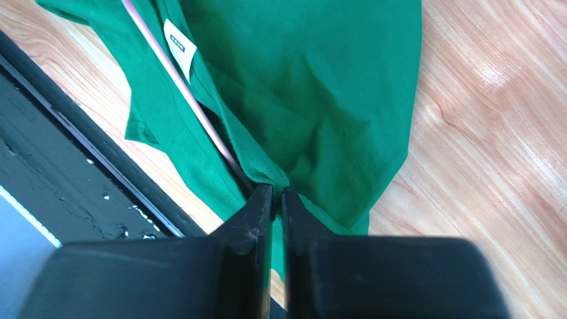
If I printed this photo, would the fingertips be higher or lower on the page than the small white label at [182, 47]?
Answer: Lower
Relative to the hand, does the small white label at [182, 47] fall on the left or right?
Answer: left
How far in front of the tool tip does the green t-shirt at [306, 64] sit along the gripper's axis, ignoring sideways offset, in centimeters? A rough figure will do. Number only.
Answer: 13
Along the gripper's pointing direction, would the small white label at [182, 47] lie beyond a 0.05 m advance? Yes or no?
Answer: Yes
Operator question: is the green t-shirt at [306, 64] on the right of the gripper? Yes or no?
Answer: Yes
